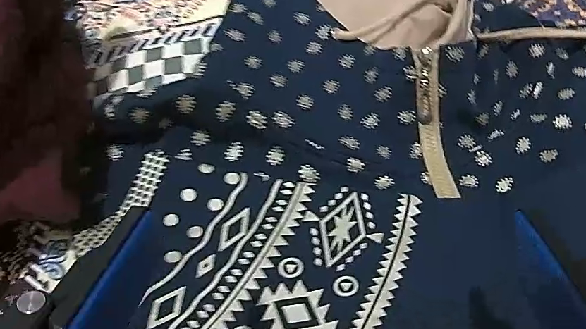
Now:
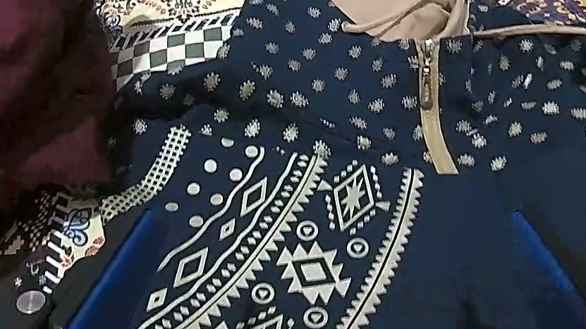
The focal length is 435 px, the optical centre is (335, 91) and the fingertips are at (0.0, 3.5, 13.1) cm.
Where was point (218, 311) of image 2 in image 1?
out of view
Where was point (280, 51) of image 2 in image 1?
[262, 65]
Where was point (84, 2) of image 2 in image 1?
[51, 20]
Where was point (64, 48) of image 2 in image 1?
[26, 75]
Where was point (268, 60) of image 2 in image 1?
[248, 77]
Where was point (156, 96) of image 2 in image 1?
[128, 121]
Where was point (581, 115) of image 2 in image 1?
out of view
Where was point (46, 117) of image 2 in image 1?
[11, 149]
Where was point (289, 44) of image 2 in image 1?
[273, 57]
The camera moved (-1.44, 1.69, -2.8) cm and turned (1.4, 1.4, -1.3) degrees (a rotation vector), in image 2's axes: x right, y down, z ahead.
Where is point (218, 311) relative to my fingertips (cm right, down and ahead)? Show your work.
Match in image 1: out of view, so can't triangulate
Depth ≈ 19.5 cm
Right of the camera ≈ -5.9 cm
Down from the camera ≈ 11.2 cm
Offset = (right, down, depth) - fingertips = (-5.9, 11.2, 19.5) - (0.0, 3.5, 13.1) = (-5.9, 7.7, 6.4) cm
Between the fingers? no
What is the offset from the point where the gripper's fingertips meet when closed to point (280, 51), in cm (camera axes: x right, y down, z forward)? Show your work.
Match in image 1: (262, 65)
Lens distortion: small
Without the rotation = (262, 65) rotated by (-1.4, -1.4, 1.3) degrees = (252, 74)
Parallax in x = 252 - 280 = -28 px
Pixels from centre = 252 - 335 = -83 px
Depth = (focal length × move right - pixels from centre × move ahead) / parallax = (435 × (-1.44) - (-83) × (-2.8)) / (-28) = (-626.4 - 232.4) / (-28) = -858.8 / (-28) = 30.7 cm
Right of the camera = (x - centre x) × depth / focal length = (280 - 335) × 30.7 / 435 = -3.9 cm
Down from the camera = (y - centre y) × depth / focal length = (51 - 91) × 30.7 / 435 = -2.8 cm
Offset = (right, down, depth) - fingertips = (-3.9, -2.8, 30.7) - (0.0, 3.5, 13.1) = (-3.9, -6.3, 17.6) cm
Between the fingers? no
